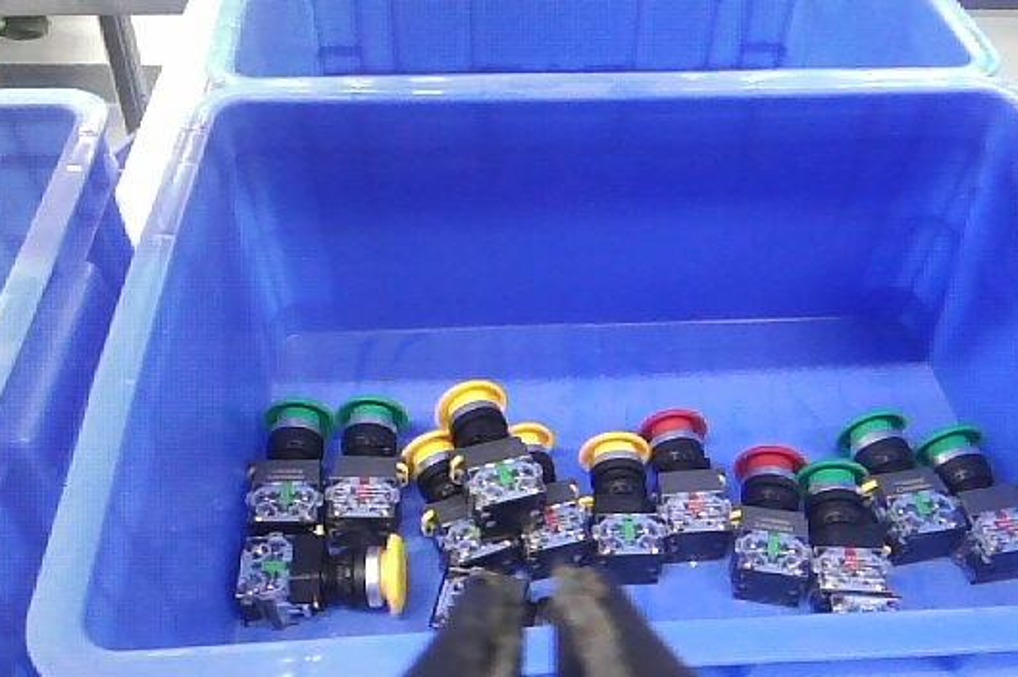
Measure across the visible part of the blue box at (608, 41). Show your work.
Real size ≈ 42.1 cm
Endpoints: (214, 41), (986, 41)
Size in pixels = 986 - 214 = 772 px
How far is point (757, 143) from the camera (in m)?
0.504
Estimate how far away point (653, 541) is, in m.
0.462
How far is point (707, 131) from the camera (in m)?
0.497
